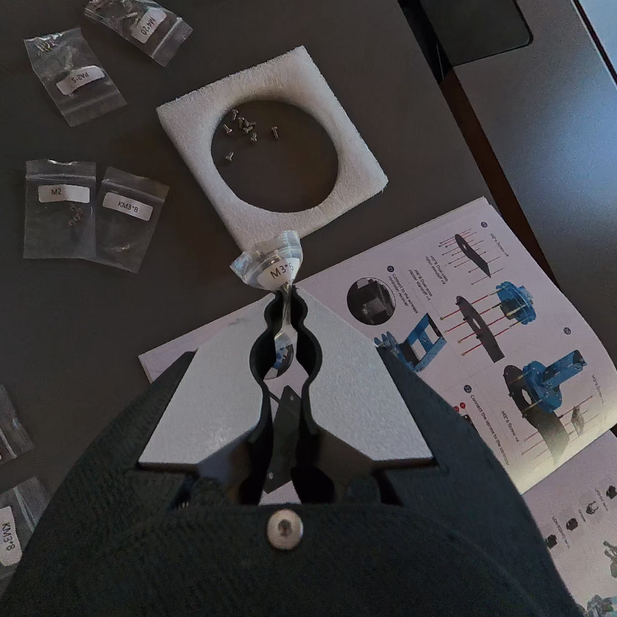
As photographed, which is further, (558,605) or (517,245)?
(517,245)

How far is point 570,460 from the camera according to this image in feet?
0.765

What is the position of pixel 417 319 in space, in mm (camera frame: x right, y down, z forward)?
(76, 8, 218)

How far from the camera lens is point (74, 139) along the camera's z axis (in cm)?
19.2

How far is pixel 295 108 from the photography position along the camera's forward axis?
0.230m

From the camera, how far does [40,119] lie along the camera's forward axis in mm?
188

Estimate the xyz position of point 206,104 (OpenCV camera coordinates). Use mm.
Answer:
(-69, -136, 203)

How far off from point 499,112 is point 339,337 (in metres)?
0.289

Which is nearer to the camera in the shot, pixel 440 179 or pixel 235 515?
pixel 235 515

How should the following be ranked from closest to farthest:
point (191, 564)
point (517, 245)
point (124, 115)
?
1. point (191, 564)
2. point (124, 115)
3. point (517, 245)

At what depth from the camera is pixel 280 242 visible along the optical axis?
0.454ft

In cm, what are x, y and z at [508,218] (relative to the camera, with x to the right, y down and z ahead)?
(16.5, -7.4, 26.6)

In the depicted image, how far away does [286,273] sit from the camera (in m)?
0.131

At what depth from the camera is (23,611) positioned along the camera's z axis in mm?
40

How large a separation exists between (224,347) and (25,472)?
0.544ft

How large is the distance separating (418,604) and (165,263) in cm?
19.9

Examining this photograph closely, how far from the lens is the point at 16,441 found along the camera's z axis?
0.518 ft

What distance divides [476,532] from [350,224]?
0.657 feet

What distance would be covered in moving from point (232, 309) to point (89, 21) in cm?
22.2

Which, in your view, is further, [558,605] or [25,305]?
[25,305]

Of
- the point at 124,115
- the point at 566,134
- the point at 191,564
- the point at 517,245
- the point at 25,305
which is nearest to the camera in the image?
the point at 191,564

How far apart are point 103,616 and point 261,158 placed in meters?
0.234

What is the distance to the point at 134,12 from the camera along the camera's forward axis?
21.2cm
